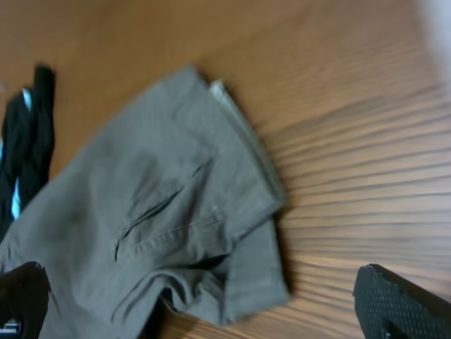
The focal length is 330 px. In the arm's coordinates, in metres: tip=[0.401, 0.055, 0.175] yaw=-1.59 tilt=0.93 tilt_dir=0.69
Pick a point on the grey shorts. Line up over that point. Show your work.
Grey shorts: at (159, 205)
Where the gripper would land: (374, 254)
Gap right in the image ≈ -0.181 m
Gap up in the image ≈ 0.041 m
Image right, in the arm's axes = (cos(yaw), sin(yaw)) = (cos(-1.59), sin(-1.59)) = (-0.019, -1.000)
Image up, in the arm's axes = (-sin(yaw), cos(yaw)) = (1.000, -0.019)
Move = gap right × image right + gap up × image up = -0.181 × (-0.019, -1.000) + 0.041 × (1.000, -0.019) = (0.044, 0.180) m
New position = tip + move = (0.401, 0.055) + (0.044, 0.180) = (0.445, 0.235) m
Length of the move = √(0.044² + 0.180²) = 0.185 m
Lined up already (within 0.02 m)? 0.185 ≥ 0.02, so no
